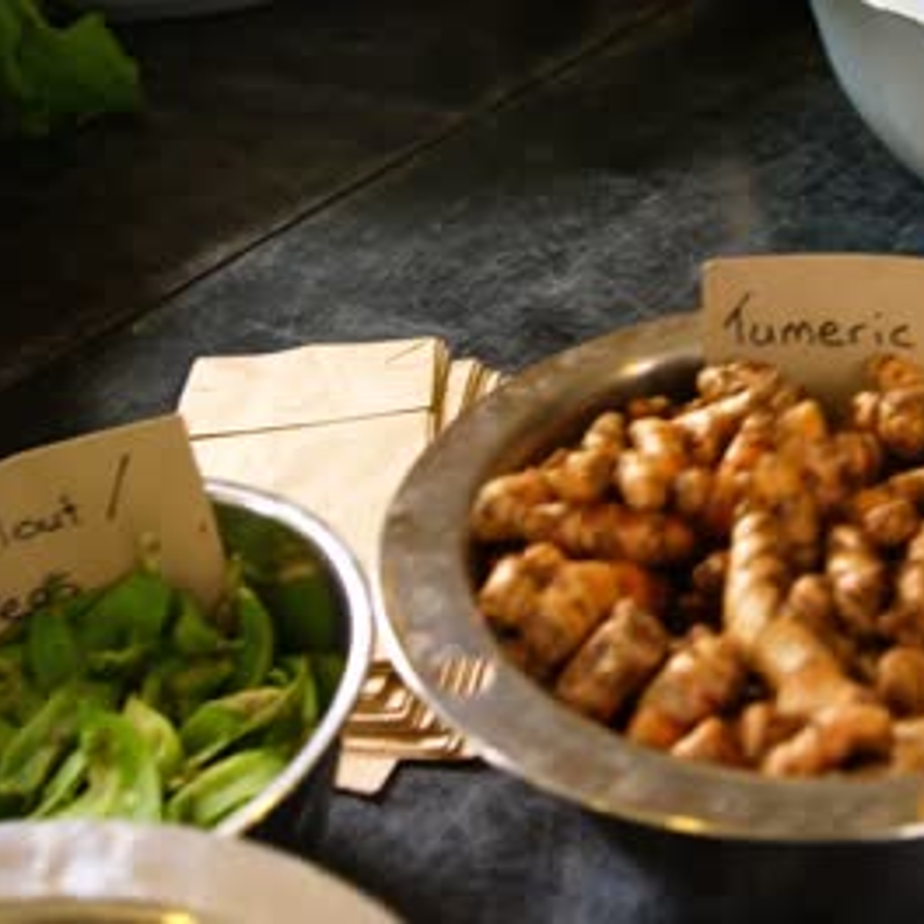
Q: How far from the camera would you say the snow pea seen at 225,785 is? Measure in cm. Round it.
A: 76 cm.
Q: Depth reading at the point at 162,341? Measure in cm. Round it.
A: 108 cm.
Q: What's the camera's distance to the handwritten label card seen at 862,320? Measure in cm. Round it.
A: 85 cm.
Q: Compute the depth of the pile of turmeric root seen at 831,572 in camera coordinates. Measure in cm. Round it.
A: 76 cm.
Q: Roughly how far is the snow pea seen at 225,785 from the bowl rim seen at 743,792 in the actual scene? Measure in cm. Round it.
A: 17 cm.
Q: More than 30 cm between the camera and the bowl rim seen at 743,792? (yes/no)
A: Yes.
